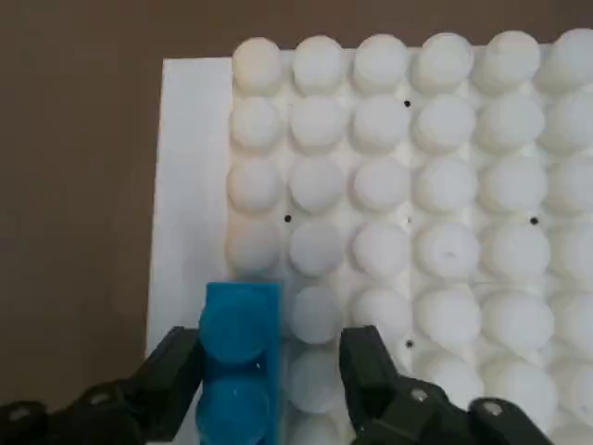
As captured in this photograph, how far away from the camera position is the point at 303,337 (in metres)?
0.17

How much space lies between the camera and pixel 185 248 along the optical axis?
19.8 cm

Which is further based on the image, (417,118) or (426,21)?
(426,21)

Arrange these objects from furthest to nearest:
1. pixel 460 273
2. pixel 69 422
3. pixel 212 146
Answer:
pixel 212 146 > pixel 460 273 > pixel 69 422

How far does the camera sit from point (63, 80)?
22.0 centimetres

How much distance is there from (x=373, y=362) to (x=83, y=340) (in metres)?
0.17

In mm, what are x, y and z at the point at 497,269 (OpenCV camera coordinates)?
(92, 20, 166)

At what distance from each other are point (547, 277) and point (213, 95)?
200mm

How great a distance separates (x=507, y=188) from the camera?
0.551ft

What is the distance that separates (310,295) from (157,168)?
11.6 cm

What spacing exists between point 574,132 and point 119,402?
0.21m

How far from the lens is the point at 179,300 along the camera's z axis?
19.6 cm

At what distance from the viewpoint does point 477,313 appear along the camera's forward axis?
164 millimetres

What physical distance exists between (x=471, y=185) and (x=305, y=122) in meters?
0.09

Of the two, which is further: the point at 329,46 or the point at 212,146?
the point at 212,146

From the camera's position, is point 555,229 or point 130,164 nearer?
point 555,229

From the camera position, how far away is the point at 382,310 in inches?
6.64

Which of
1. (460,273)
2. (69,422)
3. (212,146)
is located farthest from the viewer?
(212,146)

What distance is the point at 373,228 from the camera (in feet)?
0.56

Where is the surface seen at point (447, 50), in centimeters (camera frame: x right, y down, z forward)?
(7.2, -8.6, 17.4)

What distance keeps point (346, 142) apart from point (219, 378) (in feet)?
0.40

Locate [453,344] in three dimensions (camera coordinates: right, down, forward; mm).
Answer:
(70, 54, 163)

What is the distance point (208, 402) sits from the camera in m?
0.13
